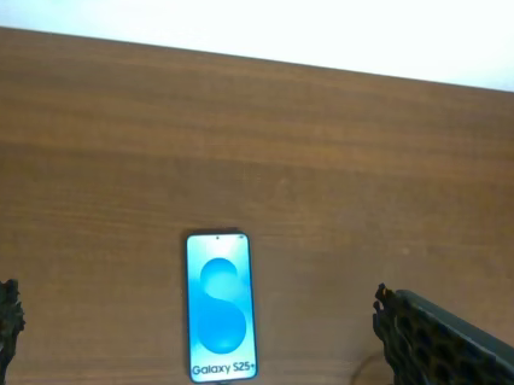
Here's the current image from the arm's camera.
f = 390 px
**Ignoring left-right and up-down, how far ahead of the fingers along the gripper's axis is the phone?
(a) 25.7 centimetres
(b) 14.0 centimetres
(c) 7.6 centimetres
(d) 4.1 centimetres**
(a) 25.7 centimetres

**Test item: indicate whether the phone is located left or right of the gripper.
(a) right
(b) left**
(a) right

